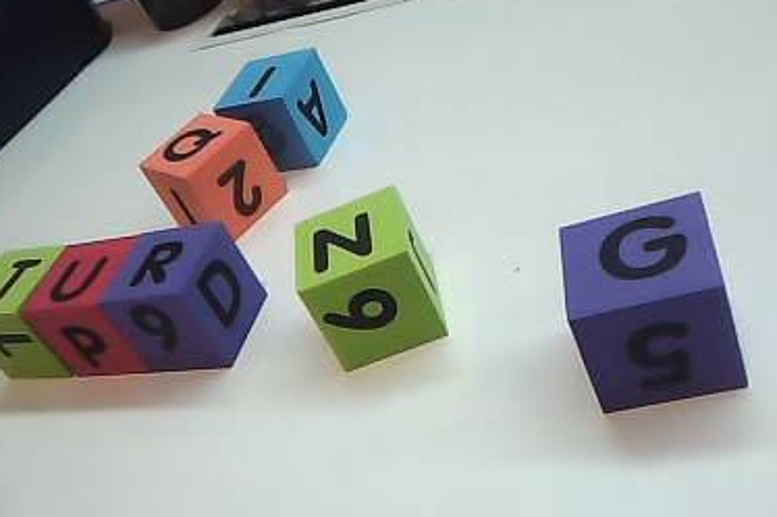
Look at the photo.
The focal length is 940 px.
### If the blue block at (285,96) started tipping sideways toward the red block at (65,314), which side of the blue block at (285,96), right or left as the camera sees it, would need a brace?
left

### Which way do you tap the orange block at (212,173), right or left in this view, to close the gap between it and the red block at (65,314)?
left

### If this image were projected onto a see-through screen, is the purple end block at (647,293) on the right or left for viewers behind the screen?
left

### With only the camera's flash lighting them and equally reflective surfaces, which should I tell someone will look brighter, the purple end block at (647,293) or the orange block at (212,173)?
the purple end block

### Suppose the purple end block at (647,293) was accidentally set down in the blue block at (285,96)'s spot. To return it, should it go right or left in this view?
right

